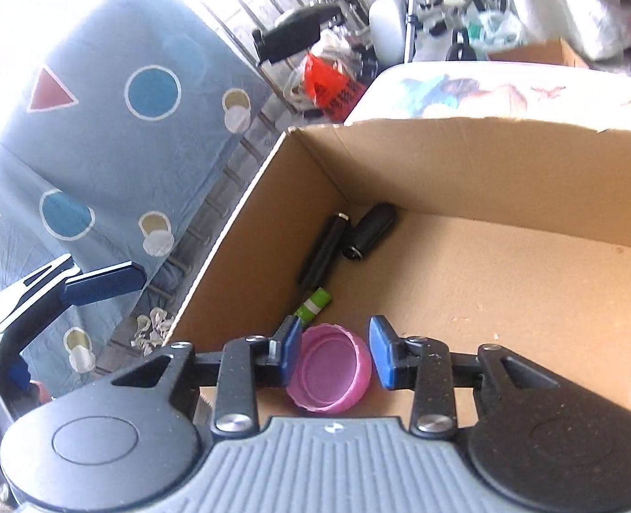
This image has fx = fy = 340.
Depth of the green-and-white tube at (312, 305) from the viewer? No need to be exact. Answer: 32 centimeters, roughly.
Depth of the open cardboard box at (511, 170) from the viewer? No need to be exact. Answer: 20 centimeters, roughly.
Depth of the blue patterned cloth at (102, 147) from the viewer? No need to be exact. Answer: 101 centimeters, roughly.
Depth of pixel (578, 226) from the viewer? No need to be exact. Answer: 21 centimeters, roughly.
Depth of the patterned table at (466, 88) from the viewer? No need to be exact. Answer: 37 centimeters, roughly.
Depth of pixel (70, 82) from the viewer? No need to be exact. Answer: 85 centimeters, roughly.
